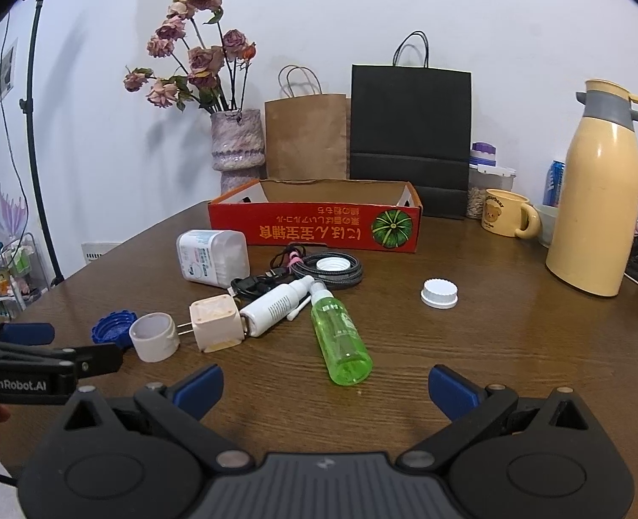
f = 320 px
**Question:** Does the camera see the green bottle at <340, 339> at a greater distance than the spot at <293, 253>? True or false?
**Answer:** false

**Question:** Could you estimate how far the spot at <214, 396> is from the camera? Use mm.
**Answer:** about 116 millimetres

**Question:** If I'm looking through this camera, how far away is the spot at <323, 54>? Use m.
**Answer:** about 0.668 metres

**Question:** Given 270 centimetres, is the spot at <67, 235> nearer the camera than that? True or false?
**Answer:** true

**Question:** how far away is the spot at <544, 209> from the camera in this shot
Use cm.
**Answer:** about 52.4 centimetres

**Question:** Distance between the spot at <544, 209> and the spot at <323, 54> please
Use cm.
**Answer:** about 62.1 centimetres

